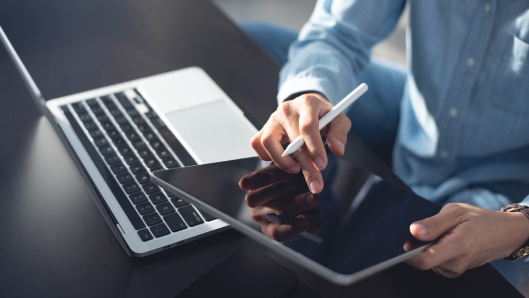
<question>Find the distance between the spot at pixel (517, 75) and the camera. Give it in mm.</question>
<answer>1203 millimeters</answer>
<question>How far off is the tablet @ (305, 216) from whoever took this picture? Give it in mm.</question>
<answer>895 millimeters</answer>
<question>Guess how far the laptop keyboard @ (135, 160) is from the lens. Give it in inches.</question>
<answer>40.0 inches</answer>
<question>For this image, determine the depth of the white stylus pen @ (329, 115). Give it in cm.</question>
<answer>100.7 centimeters</answer>
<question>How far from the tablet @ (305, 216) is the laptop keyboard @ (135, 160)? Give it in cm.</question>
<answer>25.9 centimeters</answer>
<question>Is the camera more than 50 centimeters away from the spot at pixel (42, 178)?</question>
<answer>yes</answer>
